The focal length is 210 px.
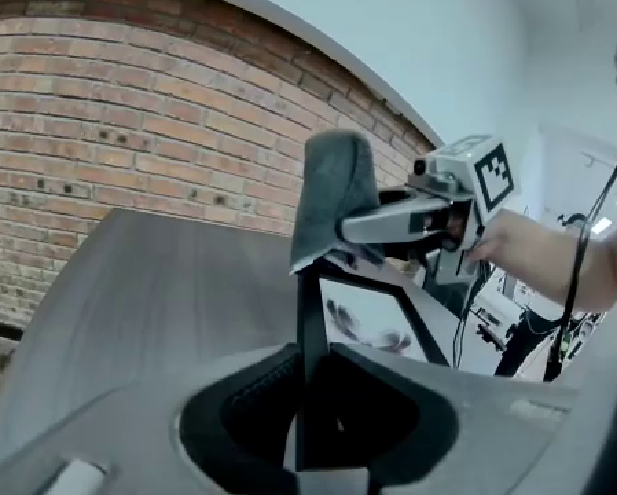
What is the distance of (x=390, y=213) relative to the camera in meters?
0.172

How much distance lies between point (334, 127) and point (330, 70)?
21.4cm

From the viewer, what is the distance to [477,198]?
158 millimetres

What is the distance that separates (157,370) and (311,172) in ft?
1.082

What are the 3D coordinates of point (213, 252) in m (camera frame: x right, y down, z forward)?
(-0.268, 0.014, 0.564)

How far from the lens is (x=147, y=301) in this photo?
0.329m

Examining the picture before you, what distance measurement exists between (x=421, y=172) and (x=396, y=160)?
0.881 m

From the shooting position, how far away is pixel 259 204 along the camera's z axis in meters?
0.768

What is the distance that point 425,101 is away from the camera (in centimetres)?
68.3

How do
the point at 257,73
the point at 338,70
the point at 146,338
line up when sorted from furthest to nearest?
the point at 338,70 > the point at 257,73 > the point at 146,338

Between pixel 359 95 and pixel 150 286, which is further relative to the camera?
pixel 359 95

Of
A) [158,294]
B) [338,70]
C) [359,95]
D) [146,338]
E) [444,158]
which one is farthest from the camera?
[359,95]

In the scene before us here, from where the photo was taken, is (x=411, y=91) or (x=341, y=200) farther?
(x=411, y=91)

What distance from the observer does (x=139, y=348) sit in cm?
24.9

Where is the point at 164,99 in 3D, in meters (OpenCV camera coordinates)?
(-0.429, -0.430, 0.467)

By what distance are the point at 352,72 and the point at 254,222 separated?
66.7 cm

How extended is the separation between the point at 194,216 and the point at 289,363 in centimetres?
72.5

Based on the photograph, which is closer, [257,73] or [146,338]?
[146,338]

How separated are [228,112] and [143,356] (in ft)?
2.199

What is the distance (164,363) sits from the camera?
0.818 ft

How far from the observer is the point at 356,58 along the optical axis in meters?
0.509

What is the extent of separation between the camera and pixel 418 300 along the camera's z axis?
814 mm

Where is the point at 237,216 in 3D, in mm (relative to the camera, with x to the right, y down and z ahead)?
(-267, -115, 753)
